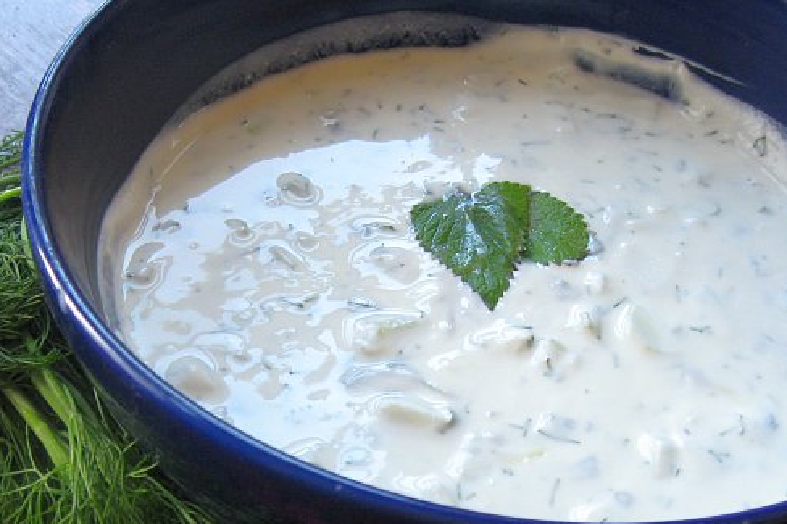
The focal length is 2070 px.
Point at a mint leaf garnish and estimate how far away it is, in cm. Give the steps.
Location: (499, 234)
Edges: (415, 234), (587, 231)
Size in pixels = sqrt((587 - 415)**2 + (234 - 231)**2) = 172 px
Physical size ~ 5.0 cm
Depth = focal length * physical size / size in pixels = 2070 * 5.0 / 172 = 60.2 cm
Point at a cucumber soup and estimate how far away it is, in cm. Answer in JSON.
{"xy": [565, 350], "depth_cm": 57.0}
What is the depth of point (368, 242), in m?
0.602
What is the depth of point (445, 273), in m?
0.592
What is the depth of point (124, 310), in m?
0.582
